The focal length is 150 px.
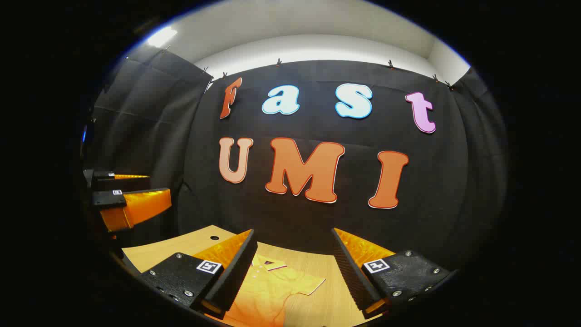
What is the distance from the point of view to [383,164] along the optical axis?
0.550 meters

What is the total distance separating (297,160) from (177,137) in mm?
798

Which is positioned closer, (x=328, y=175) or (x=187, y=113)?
(x=328, y=175)

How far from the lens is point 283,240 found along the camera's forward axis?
69.1cm

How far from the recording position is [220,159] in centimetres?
81.1

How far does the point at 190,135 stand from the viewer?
80.8 centimetres

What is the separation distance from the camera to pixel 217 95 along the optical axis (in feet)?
2.691

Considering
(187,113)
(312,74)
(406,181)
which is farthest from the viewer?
(187,113)

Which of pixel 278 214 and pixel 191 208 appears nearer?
pixel 278 214

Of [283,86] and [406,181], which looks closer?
[406,181]

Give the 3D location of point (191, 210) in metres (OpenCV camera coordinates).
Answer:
(-0.679, 0.336, 0.777)

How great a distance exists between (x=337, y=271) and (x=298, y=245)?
270 millimetres

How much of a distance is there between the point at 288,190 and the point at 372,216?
427mm

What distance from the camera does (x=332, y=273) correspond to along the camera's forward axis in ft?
1.480

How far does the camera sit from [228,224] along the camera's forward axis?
787 millimetres

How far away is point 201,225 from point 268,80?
3.889ft

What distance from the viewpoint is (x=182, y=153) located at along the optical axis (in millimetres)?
765

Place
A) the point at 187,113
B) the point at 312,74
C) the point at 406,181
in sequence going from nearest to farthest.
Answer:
the point at 406,181 → the point at 312,74 → the point at 187,113

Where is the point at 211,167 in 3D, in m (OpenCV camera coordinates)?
(-0.501, 0.001, 0.814)

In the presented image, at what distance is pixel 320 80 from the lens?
66.6 centimetres

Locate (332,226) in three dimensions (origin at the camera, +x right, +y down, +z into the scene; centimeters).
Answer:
(19.3, 31.8, 62.1)

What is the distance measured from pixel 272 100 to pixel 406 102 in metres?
0.758

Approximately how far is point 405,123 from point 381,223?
1.858 ft
